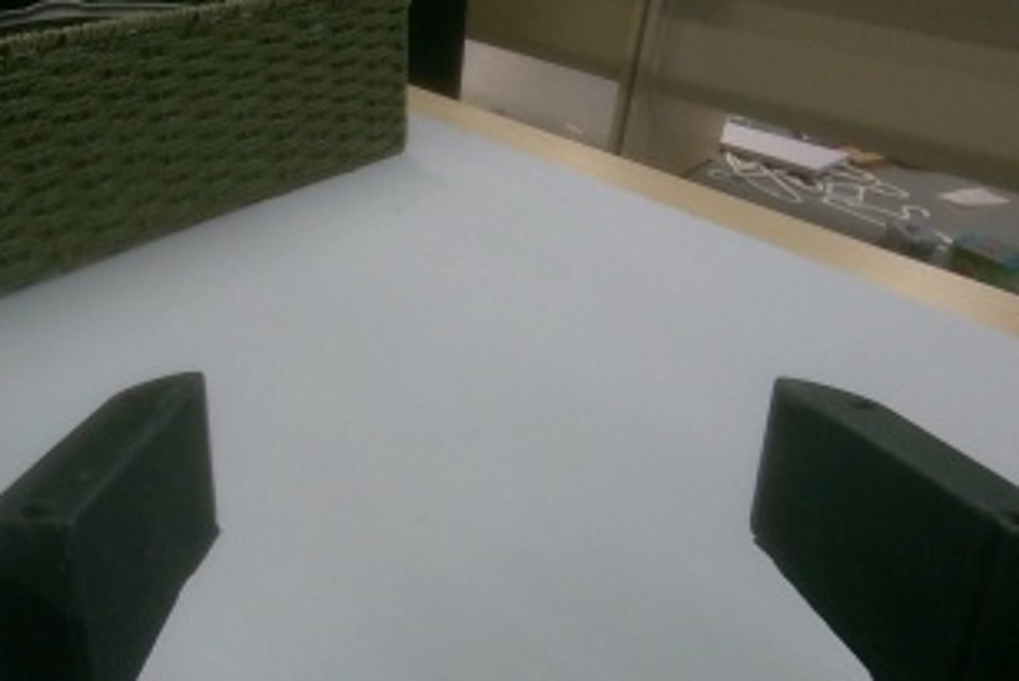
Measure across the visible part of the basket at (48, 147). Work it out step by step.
Actual size ≈ 11.8 cm
Edges: (51, 29), (93, 261)
Apparent size = sqrt((93 - 51)^2 + (261 - 29)^2) = 236 px
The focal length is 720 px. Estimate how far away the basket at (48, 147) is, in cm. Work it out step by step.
Distance = focal length * actual size / apparent size = 720 * 11.8 / 236 = 36.0 cm
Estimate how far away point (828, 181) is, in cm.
212.0
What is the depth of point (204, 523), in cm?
9.3
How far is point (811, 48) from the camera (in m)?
1.467
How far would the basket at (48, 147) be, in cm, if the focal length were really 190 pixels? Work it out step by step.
Distance = focal length * actual size / apparent size = 190 * 11.8 / 236 = 9.5 cm
